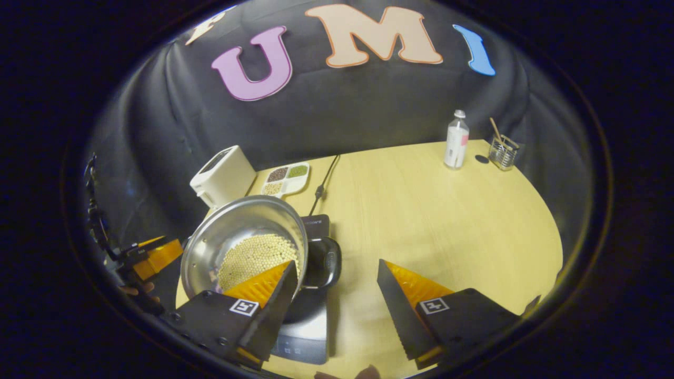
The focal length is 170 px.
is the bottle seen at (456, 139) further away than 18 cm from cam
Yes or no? Yes.
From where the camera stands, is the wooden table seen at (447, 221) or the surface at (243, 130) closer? The wooden table seen at (447, 221) is closer to the camera.
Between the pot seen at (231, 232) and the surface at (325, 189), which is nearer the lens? That would be the pot seen at (231, 232).
